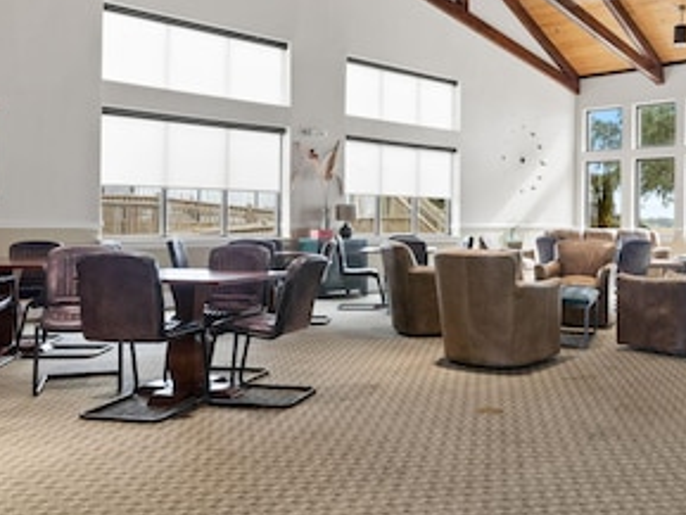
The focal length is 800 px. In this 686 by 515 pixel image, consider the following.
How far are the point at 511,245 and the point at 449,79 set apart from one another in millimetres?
2922

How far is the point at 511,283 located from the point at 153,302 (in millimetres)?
2506

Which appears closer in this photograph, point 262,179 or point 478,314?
point 478,314

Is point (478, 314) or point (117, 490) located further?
point (478, 314)

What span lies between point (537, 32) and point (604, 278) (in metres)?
7.59

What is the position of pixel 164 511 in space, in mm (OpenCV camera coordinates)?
(-642, 933, 3044)

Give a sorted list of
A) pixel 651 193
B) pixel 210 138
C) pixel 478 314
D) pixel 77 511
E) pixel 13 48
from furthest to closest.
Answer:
1. pixel 651 193
2. pixel 210 138
3. pixel 13 48
4. pixel 478 314
5. pixel 77 511

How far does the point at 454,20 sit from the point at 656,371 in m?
8.67

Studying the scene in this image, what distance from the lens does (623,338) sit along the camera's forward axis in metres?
6.53

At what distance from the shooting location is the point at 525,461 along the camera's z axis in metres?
3.54

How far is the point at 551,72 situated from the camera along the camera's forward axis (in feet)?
47.6

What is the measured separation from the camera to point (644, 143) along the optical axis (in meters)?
14.3

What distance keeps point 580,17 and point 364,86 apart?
11.9 feet

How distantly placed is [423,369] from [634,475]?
8.60 ft

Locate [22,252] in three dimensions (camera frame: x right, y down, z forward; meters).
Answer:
(-2.71, -0.05, 7.16)

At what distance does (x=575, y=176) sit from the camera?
15134mm

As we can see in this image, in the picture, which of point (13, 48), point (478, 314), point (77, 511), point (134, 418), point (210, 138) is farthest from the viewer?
point (210, 138)

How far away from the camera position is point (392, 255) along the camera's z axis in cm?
754

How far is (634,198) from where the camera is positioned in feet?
47.1

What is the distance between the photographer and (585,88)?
49.0 ft

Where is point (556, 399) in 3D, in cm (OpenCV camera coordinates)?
(131, 87, 476)

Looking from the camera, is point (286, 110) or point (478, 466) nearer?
point (478, 466)

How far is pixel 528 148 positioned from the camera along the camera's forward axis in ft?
46.7
